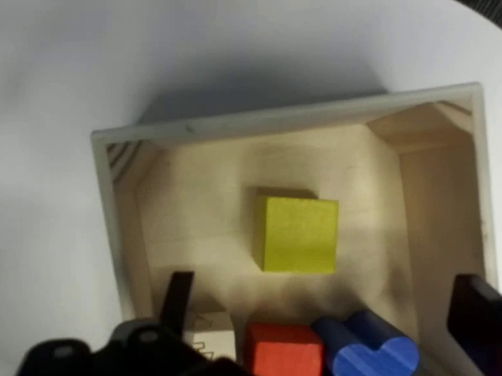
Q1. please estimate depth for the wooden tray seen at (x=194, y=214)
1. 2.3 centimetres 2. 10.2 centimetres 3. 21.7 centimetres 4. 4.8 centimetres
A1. 3

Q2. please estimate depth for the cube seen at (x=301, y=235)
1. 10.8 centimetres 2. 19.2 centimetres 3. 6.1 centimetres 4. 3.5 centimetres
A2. 2

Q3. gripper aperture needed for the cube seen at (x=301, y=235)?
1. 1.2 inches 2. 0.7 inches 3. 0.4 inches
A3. 1

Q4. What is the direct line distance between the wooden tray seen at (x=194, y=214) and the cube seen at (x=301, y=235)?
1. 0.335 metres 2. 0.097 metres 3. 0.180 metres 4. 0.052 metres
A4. 4

